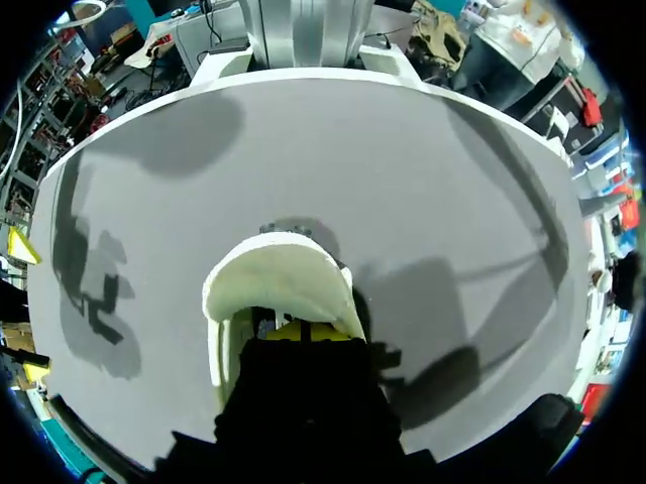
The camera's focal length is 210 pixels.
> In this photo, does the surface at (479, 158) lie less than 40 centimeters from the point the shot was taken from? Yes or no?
Yes.
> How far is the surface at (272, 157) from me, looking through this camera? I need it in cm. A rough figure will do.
20 centimeters.
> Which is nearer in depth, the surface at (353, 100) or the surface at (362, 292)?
The surface at (362, 292).
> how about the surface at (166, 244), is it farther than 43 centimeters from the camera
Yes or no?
No.
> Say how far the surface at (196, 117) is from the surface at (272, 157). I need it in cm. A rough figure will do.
14 centimeters.
